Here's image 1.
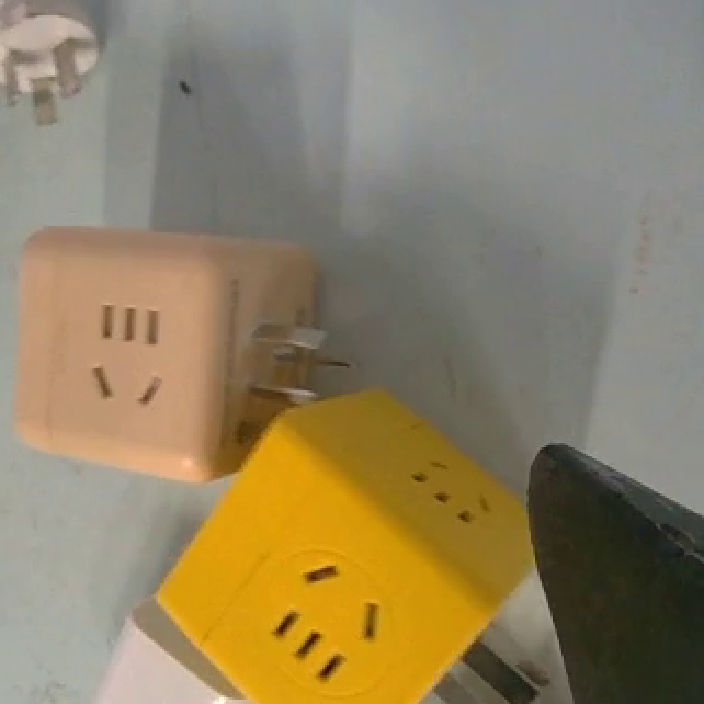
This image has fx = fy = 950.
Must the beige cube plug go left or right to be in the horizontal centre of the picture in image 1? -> right
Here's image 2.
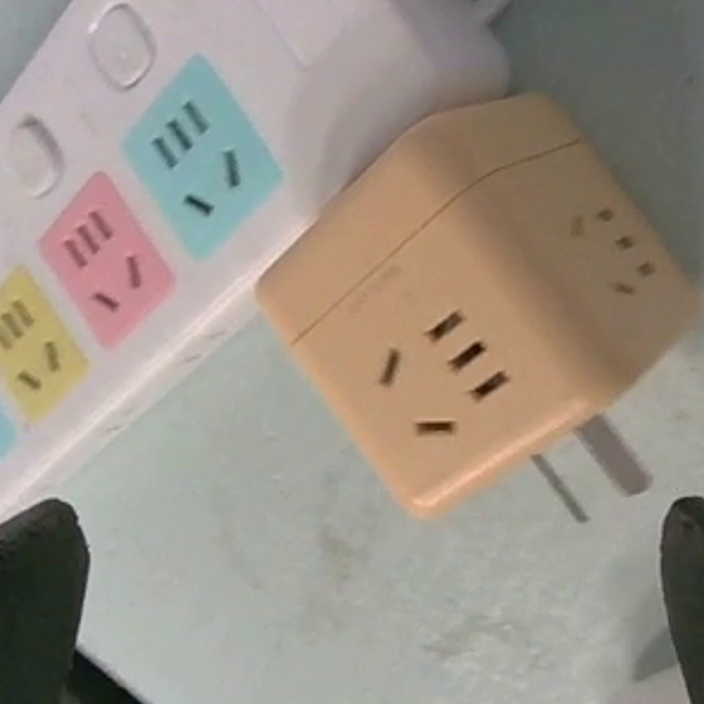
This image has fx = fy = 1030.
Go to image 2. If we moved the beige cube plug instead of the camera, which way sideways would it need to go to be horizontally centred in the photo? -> left
